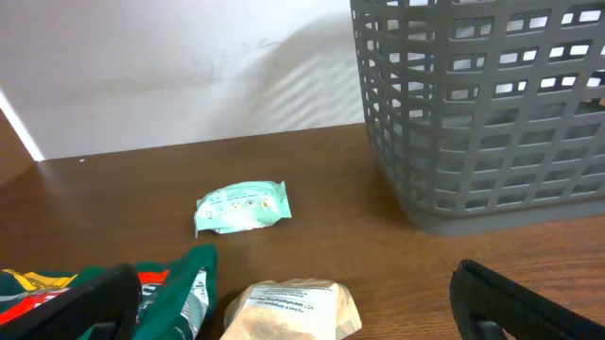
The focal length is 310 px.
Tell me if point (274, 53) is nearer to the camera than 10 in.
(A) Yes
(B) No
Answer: B
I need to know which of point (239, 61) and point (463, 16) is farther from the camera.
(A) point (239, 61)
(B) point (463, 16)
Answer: A
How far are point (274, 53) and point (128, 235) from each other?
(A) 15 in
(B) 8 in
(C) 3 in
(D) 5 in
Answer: A
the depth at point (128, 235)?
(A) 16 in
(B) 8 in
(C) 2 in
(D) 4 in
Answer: A
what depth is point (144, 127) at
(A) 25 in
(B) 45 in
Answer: A
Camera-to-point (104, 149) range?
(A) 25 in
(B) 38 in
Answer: A
